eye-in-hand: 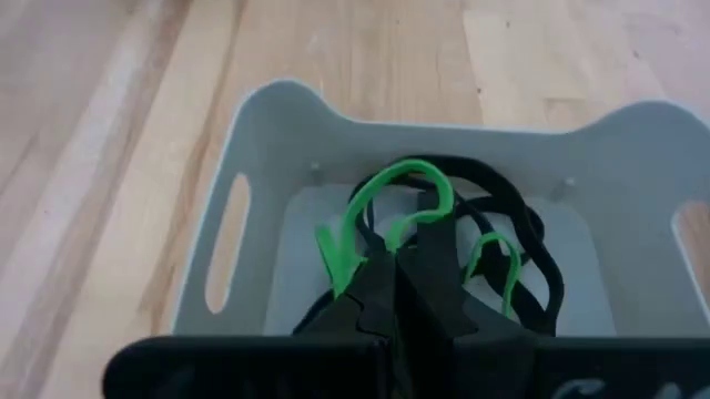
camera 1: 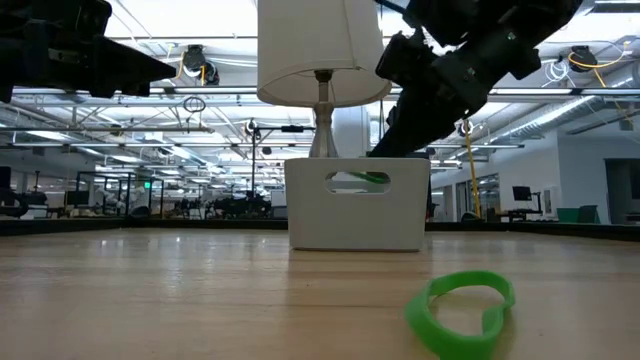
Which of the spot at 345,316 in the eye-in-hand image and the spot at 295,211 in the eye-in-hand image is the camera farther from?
the spot at 295,211 in the eye-in-hand image
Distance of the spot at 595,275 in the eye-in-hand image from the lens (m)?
0.192 metres
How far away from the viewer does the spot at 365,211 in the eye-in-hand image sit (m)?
0.203 metres
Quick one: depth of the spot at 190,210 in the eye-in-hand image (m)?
0.212 metres
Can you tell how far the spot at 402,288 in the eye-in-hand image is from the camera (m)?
0.085 metres
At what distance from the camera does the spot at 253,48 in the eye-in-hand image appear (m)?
0.279 metres
